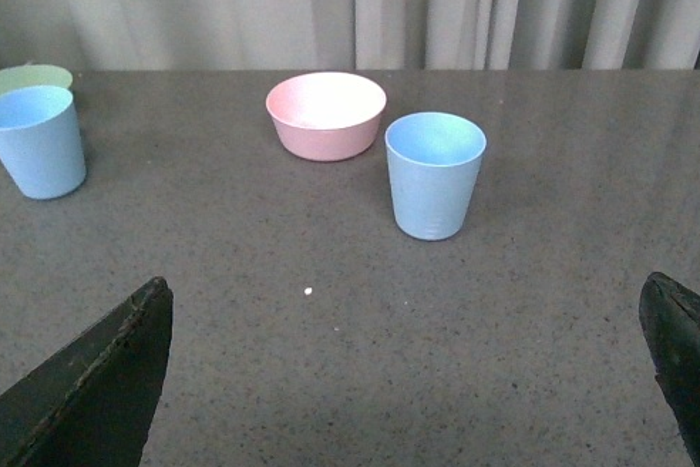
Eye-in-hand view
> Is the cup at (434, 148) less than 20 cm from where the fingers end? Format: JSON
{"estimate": false}
